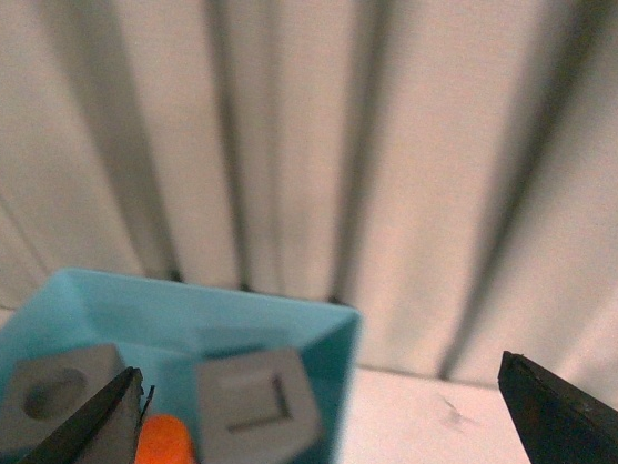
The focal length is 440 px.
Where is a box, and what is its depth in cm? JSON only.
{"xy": [168, 326], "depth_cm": 45.6}
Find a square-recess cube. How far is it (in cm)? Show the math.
Position in the image: (259, 413)
Edge pixels: (201, 436), (318, 414)
Apparent size = √((318 - 201)² + (436 - 414)²) = 119 px
Actual size ≈ 8.6 cm
Distance from the camera = focal length · actual size / apparent size = 440 · 8.6 / 119 = 31.8 cm
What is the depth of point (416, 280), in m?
0.36
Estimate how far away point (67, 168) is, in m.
0.37
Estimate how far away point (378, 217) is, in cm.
31.6
